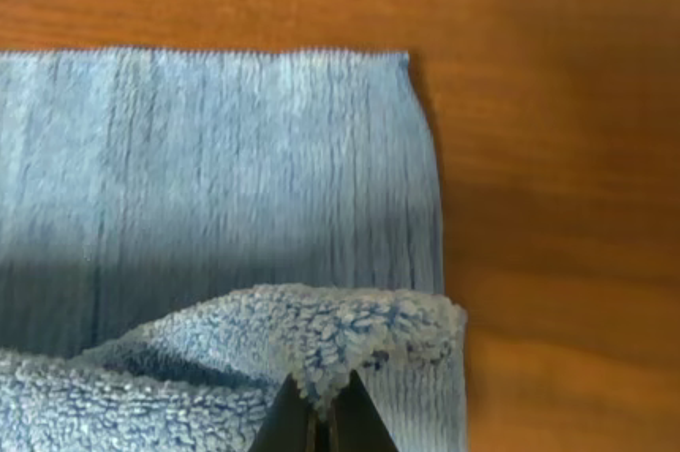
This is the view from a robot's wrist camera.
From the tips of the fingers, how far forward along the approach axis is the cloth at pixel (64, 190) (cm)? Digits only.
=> 12.2
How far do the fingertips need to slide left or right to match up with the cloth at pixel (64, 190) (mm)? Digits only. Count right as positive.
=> -103
